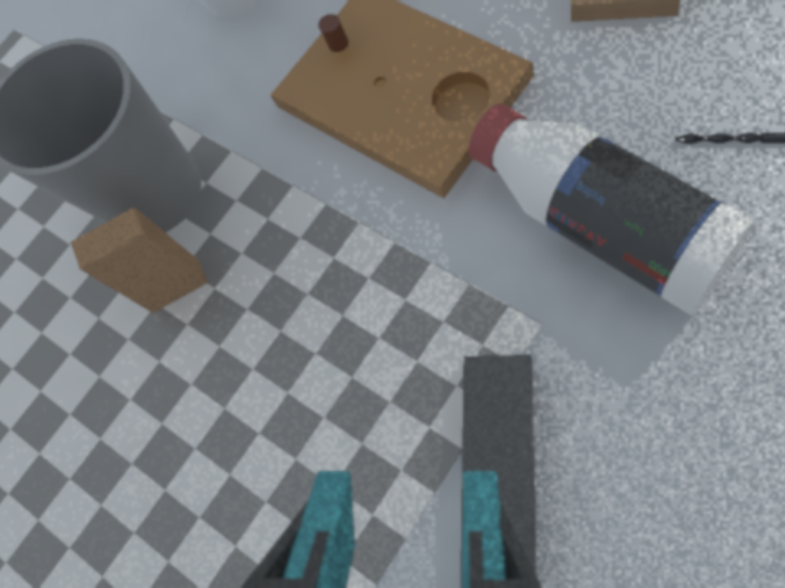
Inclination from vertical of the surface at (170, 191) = 6°
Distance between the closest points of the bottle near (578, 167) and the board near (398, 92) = 0.8 centimetres
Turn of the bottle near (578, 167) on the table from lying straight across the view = 40°
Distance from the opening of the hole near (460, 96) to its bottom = 1.0 centimetres
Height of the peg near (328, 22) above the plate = 1.7 centimetres
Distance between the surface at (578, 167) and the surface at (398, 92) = 12.3 centimetres
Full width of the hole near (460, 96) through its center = 3.1 centimetres
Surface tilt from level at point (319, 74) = 0°
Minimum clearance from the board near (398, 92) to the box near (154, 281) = 9.5 centimetres
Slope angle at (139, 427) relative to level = 0°
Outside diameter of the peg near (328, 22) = 1.2 centimetres
